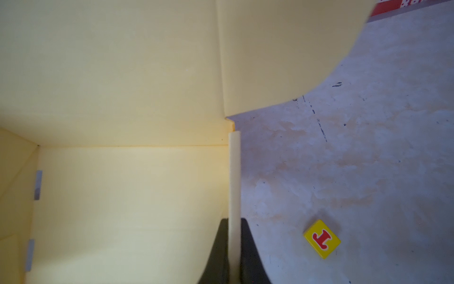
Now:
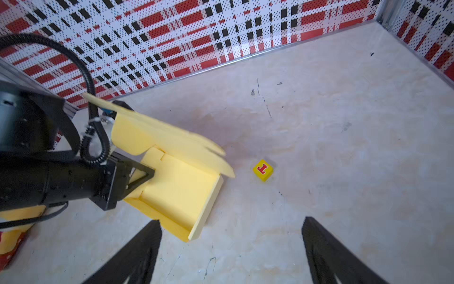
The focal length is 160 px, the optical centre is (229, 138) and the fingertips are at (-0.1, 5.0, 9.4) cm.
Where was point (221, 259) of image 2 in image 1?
out of view
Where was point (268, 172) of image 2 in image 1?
[331, 247]
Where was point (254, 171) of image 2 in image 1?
[306, 238]
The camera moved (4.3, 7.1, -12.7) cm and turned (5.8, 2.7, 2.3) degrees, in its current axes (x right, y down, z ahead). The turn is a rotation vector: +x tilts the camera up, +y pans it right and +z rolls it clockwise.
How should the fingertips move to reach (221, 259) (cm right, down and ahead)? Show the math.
In image 1: out of view, so can't triangulate
Depth by eye: about 27.2 cm
Right of the camera: about -1.4 cm
Down from the camera: about 19.4 cm
From the fingertips = (right, down, depth) - fingertips = (-1.4, 19.4, 27.2) - (-0.1, 5.0, 9.4) = (-1.3, 14.4, 17.8) cm
Is that point where the fingertips would close? no
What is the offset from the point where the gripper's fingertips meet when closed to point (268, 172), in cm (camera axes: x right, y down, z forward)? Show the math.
In image 1: (331, 247)
Lens distortion: small
Without the rotation = (331, 247) rotated by (-5.8, -2.7, -2.3) degrees = (333, 264)
Parallax in y = 264 - 172 = 92 px
Pixels from centre = 264 - 138 = 126 px
Depth = (focal length * move down - pixels from centre * move ahead) / parallax = (160 * 7.1 - 126 * (-12.7)) / 92 = (1136 - (-1600.2)) / 92 = 2736.2 / 92 = 29.7 cm
Right of the camera: about 7.1 cm
Down from the camera: about 6.0 cm
From the fingertips = (right, down, depth) - fingertips = (7.1, 6.0, 29.7) - (-0.1, 5.0, 9.4) = (7.2, 1.0, 20.3) cm
Is that point where the fingertips would close? no
